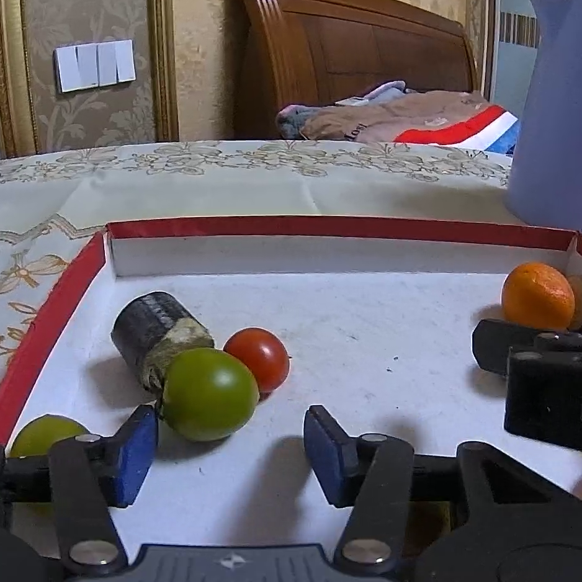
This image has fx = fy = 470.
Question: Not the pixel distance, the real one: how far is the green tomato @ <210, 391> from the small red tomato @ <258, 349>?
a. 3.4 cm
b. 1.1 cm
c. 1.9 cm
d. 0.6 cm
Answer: a.

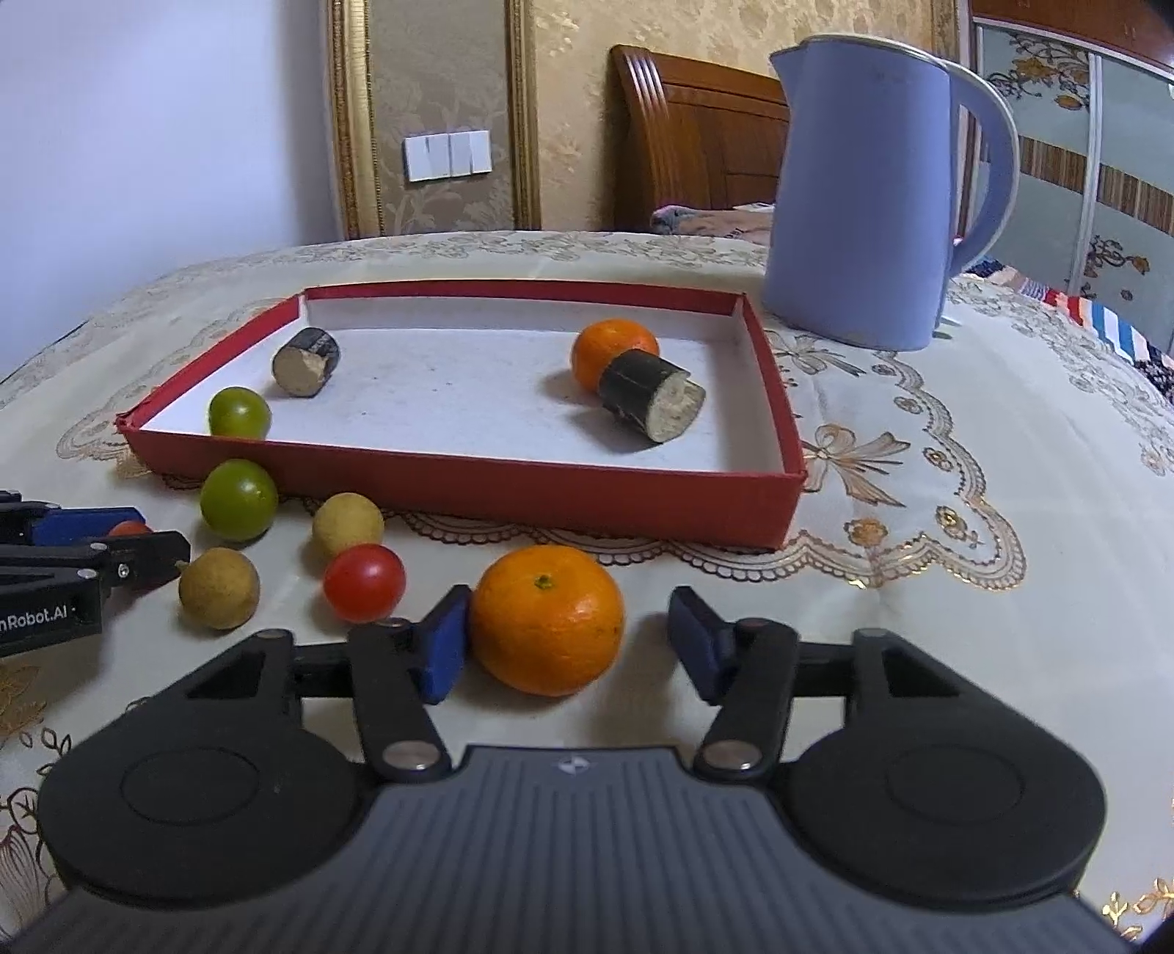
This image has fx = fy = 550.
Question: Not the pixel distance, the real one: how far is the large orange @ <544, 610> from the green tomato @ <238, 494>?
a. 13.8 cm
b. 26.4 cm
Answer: a.

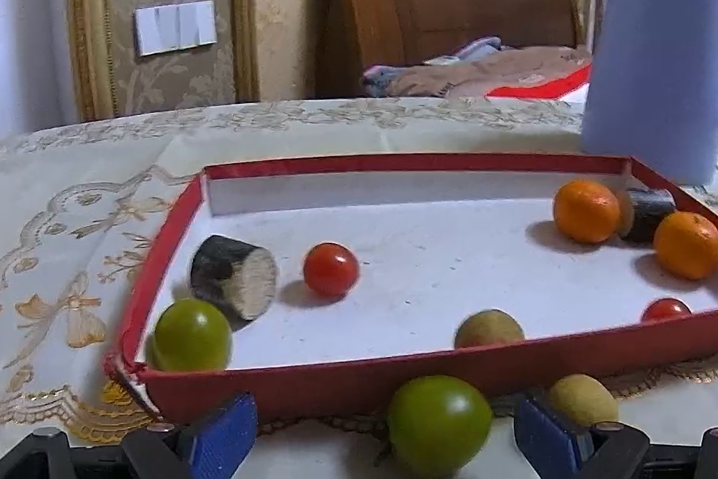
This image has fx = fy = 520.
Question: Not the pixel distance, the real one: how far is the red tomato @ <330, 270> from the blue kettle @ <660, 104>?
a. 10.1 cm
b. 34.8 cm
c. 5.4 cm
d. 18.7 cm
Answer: b.

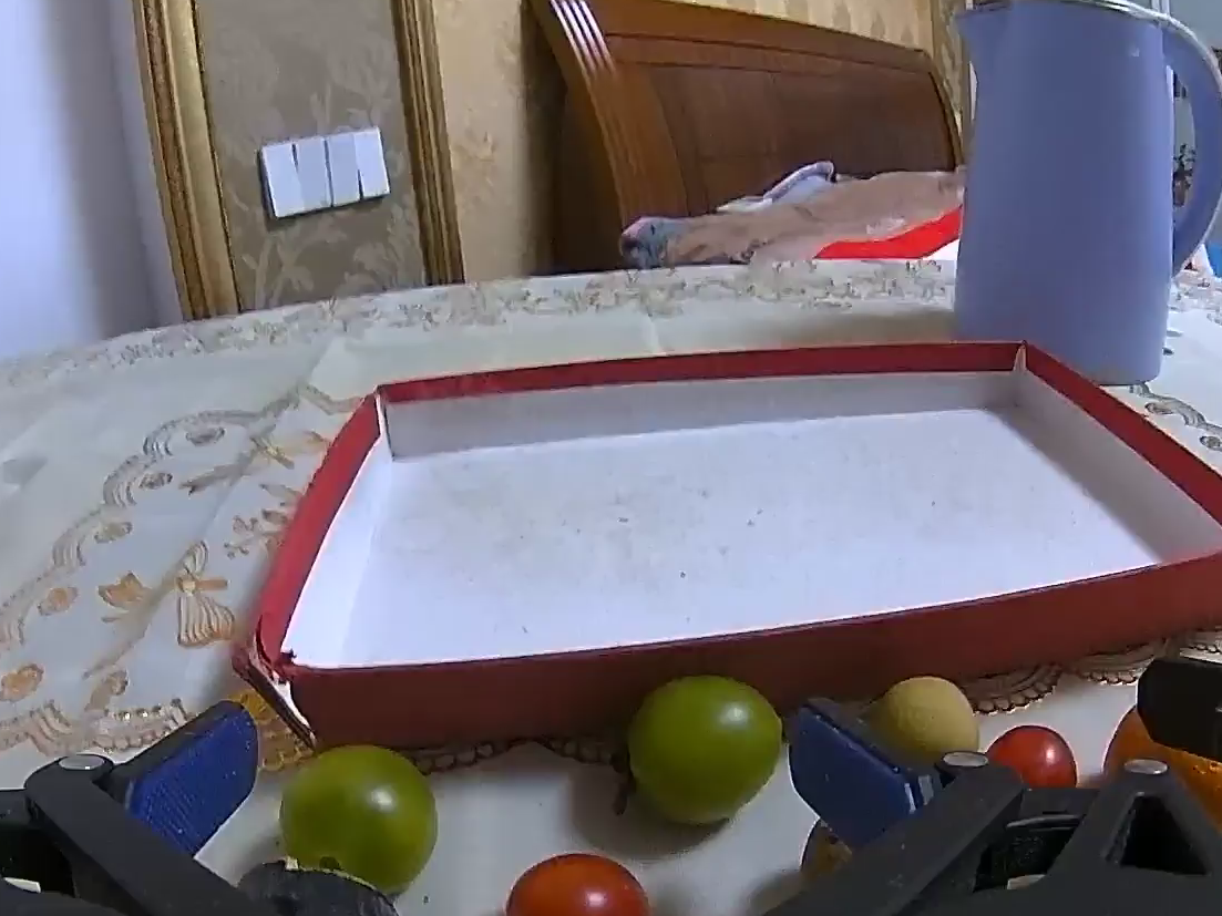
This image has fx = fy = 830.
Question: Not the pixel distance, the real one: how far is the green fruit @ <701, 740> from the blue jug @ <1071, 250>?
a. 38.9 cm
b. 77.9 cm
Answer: a.

